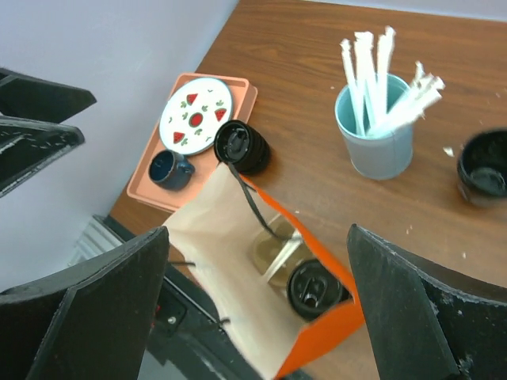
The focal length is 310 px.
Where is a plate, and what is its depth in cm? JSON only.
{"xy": [200, 107], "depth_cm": 75.3}
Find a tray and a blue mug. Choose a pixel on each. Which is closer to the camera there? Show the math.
Tray: at (141, 189), depth: about 76.5 cm
Blue mug: at (171, 170), depth: about 65.0 cm
Comparison: 65.0 < 76.5
Answer: blue mug
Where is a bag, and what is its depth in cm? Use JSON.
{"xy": [215, 229], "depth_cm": 42.7}
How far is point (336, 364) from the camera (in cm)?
49.1
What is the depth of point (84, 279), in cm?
8.4
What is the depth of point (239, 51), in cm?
79.9
